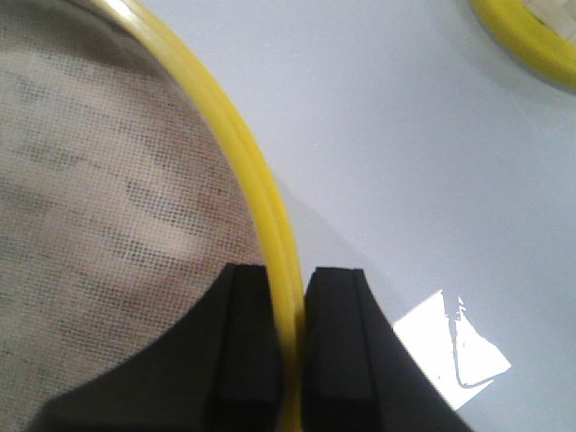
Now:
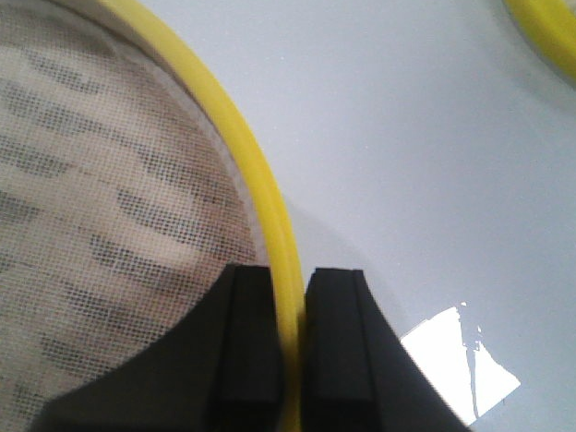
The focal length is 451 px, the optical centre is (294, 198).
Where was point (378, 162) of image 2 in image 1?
[360, 139]
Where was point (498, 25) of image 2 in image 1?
[469, 15]
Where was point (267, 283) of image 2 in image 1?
on the gripper
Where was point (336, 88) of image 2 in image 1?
[323, 72]
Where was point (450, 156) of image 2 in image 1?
[424, 133]
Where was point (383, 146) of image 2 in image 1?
[365, 124]
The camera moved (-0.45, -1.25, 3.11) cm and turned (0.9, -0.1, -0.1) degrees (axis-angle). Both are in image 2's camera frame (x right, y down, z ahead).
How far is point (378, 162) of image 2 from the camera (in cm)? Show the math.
Match in image 1: (360, 139)
Lens distortion: small
Without the rotation = (360, 139) rotated by (-0.9, 0.1, 0.1) degrees = (361, 146)
Parallax in x = 361 - 378 = -17 px
Pixels from centre = 361 - 294 = 67 px
Depth = (focal length · move right - pixels from centre · move ahead) / parallax = (451 · (-0.45) - 67 · 3.11) / (-17) = (-202.95 - 208.37) / (-17) = -411.32 / (-17) = 24.2 cm
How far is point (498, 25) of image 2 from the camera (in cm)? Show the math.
Match in image 1: (469, 15)
Lens distortion: small
Without the rotation = (469, 15) rotated by (-0.9, 0.1, 0.1) degrees = (469, 23)
Parallax in x = 469 - 498 = -29 px
Pixels from centre = 469 - 294 = 175 px
Depth = (focal length · move right - pixels from centre · move ahead) / parallax = (451 · (-0.45) - 175 · 3.11) / (-29) = (-202.95 - 544.25) / (-29) = -747.2 / (-29) = 25.8 cm
